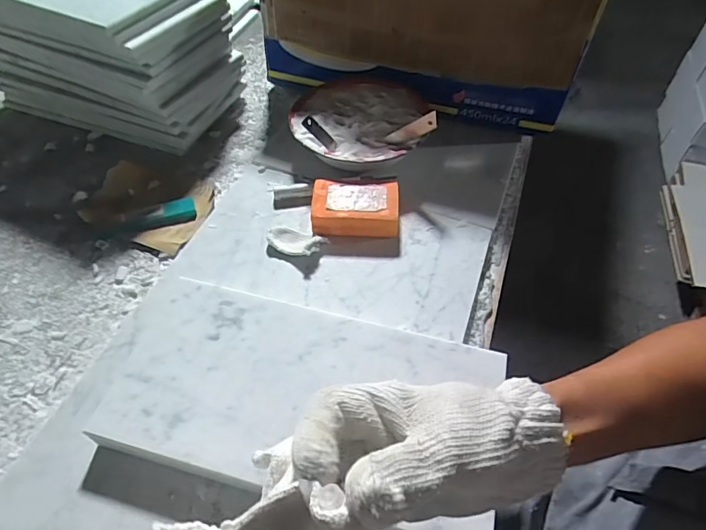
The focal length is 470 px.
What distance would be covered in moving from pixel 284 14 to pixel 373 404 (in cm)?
56.9

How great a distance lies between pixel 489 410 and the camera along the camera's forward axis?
0.23 metres

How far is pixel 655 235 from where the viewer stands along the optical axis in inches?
62.25

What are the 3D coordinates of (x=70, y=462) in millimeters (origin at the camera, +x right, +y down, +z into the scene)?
(-220, 154, 369)

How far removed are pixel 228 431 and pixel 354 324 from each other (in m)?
0.13

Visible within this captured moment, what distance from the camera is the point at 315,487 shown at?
19.5 cm

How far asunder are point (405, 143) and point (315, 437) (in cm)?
40.2

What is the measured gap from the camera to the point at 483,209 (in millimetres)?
548

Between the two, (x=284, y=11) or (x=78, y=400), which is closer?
(x=78, y=400)

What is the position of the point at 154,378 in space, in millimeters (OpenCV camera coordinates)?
(-161, 92, 383)

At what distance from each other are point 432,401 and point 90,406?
0.31m

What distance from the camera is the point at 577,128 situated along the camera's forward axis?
5.995ft

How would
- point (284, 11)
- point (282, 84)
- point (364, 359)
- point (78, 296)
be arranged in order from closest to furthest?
point (364, 359) < point (78, 296) < point (284, 11) < point (282, 84)

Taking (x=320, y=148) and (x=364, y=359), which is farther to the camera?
(x=320, y=148)

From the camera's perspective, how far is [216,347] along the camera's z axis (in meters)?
0.40

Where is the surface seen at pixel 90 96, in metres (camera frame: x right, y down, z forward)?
(-0.338, -0.217, 0.607)

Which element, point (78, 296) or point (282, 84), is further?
point (282, 84)

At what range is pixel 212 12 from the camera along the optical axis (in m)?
0.57

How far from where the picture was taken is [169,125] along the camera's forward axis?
58.0cm

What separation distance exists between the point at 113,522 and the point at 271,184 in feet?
1.21

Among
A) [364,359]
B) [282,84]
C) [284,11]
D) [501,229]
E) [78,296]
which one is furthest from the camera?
[282,84]

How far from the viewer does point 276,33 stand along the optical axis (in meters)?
0.65

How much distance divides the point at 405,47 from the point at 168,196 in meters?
0.35
